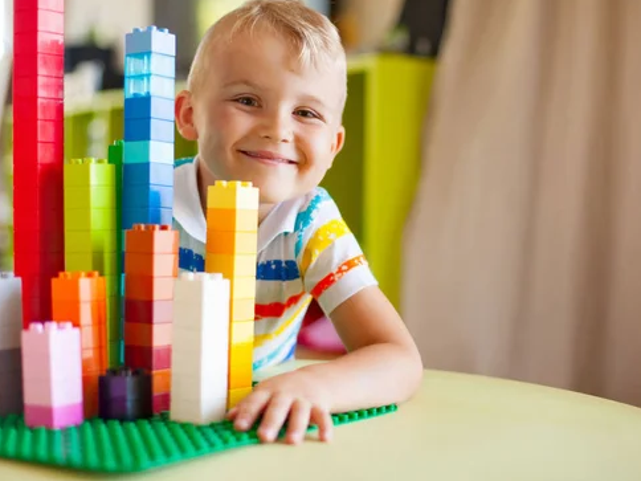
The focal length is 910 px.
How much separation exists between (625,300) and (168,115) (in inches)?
52.7

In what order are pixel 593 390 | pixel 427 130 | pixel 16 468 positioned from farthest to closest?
pixel 427 130, pixel 593 390, pixel 16 468

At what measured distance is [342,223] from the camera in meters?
1.09

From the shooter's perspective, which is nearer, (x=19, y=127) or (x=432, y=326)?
(x=19, y=127)

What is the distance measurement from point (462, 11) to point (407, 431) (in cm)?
168

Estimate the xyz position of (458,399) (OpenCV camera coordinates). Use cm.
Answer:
(13, 15, 87)

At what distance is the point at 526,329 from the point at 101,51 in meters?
2.43

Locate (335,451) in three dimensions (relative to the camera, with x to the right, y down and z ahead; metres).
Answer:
(0.01, 0.15, 0.66)

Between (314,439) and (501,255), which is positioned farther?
(501,255)

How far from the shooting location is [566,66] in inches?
79.5

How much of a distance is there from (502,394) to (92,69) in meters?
3.20

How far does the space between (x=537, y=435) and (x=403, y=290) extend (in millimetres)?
1630

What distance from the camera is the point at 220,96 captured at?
1.00 metres

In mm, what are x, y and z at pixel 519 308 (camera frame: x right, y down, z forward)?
(468, 159, 2119)

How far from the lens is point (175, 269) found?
753mm

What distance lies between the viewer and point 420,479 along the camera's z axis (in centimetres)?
60

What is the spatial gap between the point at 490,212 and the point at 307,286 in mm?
1162

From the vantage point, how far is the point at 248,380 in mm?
756

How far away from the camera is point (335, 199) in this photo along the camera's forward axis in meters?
2.72

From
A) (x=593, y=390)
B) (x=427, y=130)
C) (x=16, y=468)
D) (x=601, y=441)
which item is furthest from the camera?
(x=427, y=130)

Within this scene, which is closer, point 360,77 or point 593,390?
point 593,390

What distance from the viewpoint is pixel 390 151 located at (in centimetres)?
236

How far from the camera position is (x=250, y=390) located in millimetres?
761
